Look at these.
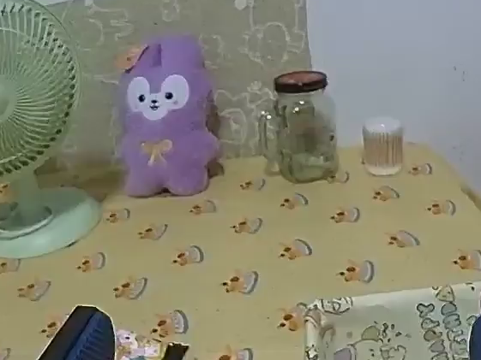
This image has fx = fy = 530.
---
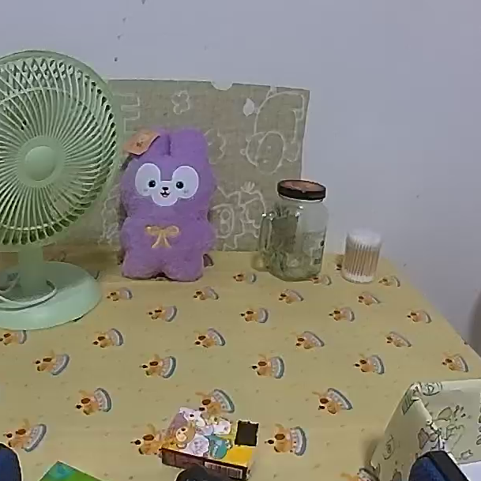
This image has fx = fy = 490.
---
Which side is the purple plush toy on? Left
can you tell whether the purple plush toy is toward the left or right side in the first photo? Left
